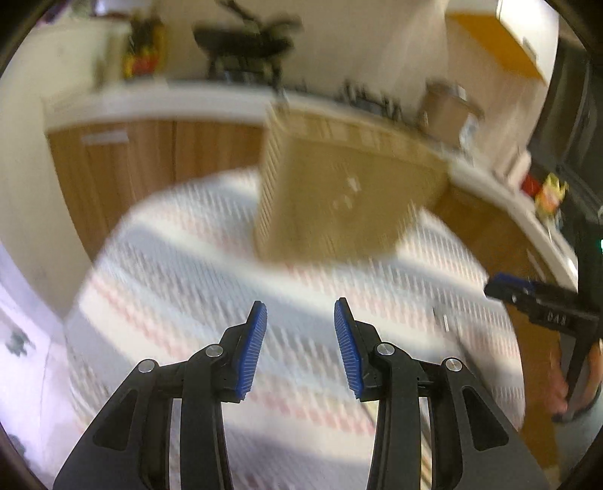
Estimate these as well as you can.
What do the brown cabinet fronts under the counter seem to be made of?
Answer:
Wood or wood-look panels
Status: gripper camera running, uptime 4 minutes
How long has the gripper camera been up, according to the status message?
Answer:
4 minutes
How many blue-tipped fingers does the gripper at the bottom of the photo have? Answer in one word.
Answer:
Two
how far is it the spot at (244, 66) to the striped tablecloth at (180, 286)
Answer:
62.3 cm
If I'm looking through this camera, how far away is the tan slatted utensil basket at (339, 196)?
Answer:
18.6 cm
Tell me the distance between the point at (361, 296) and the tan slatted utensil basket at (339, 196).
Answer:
11.7 cm
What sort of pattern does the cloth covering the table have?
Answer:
Stripes with small zigzag-like marks
